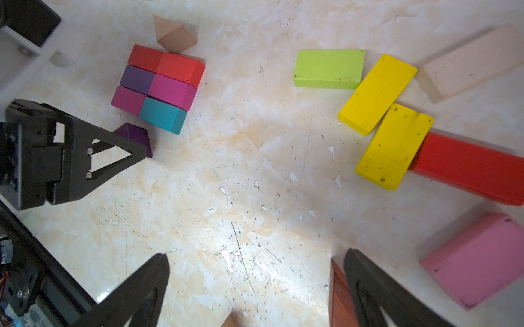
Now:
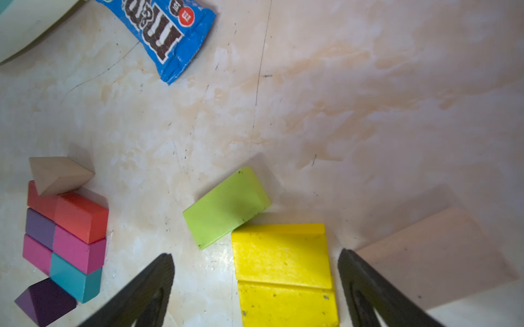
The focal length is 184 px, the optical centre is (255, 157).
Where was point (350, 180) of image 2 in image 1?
[423, 27]
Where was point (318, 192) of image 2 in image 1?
[397, 37]
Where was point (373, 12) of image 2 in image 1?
out of view
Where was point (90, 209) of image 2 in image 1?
[194, 59]
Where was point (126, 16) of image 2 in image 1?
out of view
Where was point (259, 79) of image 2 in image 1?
out of view
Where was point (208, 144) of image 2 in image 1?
[310, 13]
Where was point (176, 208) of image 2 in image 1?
[272, 60]
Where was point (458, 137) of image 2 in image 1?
out of view
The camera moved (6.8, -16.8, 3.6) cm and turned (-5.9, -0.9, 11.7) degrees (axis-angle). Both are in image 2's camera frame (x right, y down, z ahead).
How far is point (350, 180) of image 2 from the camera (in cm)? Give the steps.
In image 1: (423, 27)
Lens distortion: small, but non-square pixels can throw off triangulation
Depth by eye ≈ 11.4 cm
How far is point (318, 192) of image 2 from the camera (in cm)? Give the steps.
In image 1: (397, 37)
Lens distortion: small, but non-square pixels can throw off triangulation
Depth by eye ≈ 12.1 cm
